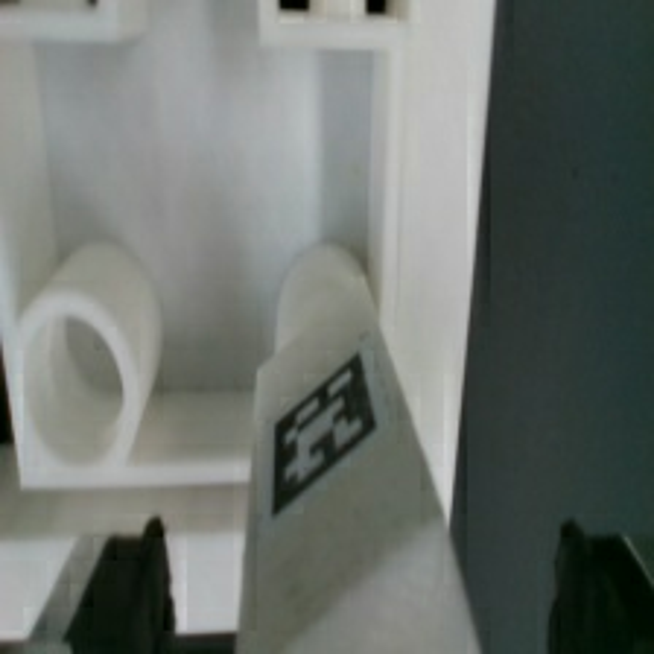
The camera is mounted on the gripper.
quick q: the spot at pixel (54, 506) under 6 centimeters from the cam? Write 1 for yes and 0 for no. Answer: 0
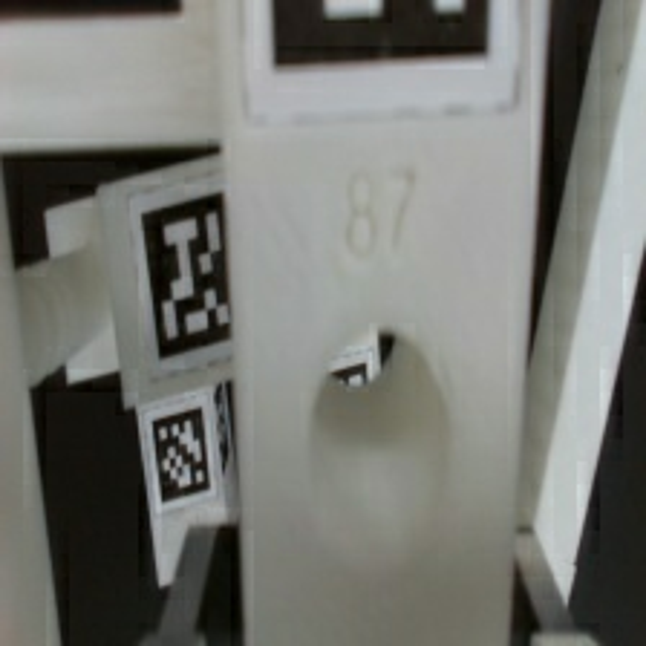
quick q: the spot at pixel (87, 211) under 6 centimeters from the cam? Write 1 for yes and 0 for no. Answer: 0
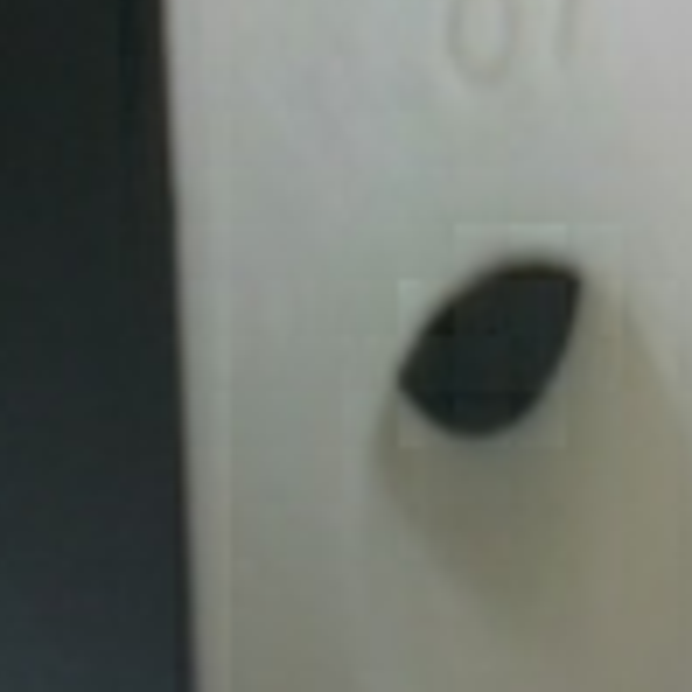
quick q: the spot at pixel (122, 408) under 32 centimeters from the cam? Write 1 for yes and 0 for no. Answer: 1
